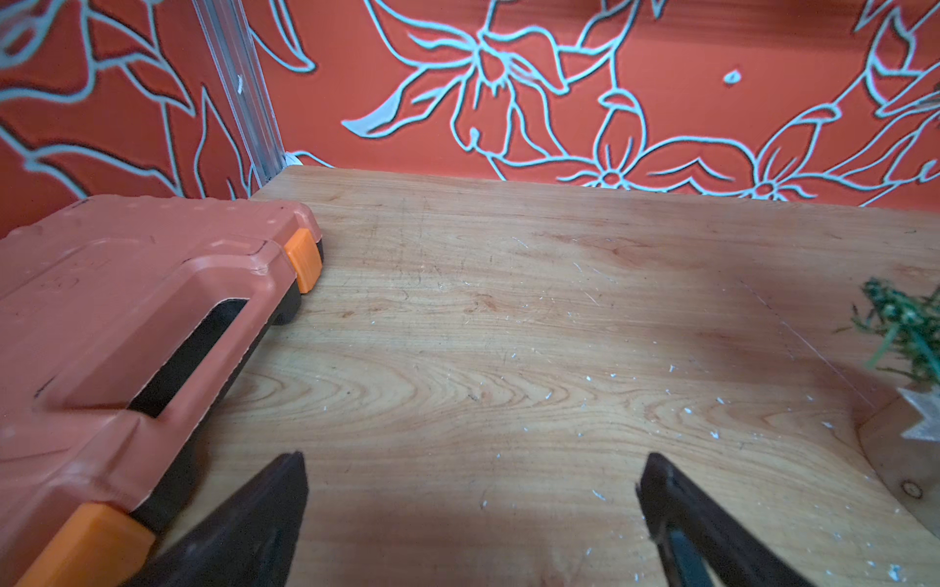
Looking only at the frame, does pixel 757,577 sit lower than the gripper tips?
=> Yes
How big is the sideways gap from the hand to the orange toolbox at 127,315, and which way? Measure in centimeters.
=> Left by 18.7 centimeters
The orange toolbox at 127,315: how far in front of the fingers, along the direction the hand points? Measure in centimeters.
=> 8.8 centimeters
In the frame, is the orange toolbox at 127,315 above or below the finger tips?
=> Above
